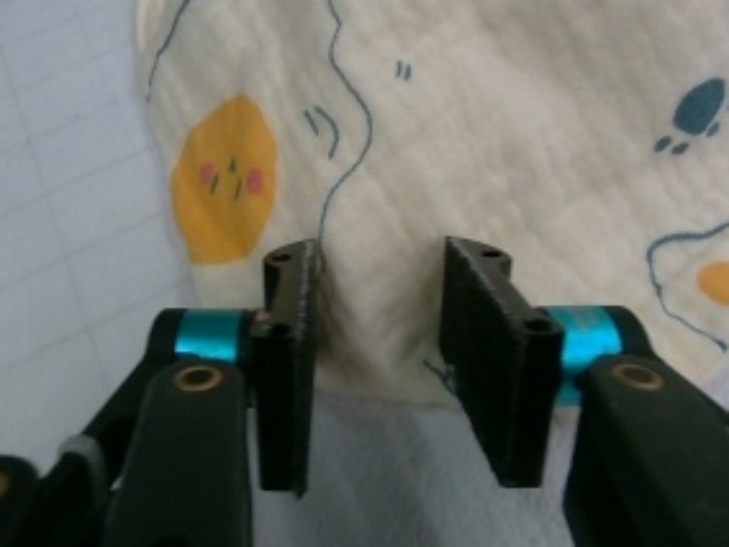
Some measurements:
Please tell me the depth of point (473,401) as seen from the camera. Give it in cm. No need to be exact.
Estimated at 8 centimetres.
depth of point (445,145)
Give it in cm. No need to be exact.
I'd say 11 centimetres.
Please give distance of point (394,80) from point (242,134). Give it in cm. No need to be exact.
Straight line: 3 centimetres.
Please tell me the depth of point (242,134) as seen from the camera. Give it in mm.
It's about 119 millimetres away.
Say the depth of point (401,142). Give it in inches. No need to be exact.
Looks like 4 inches.
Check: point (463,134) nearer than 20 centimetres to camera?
Yes
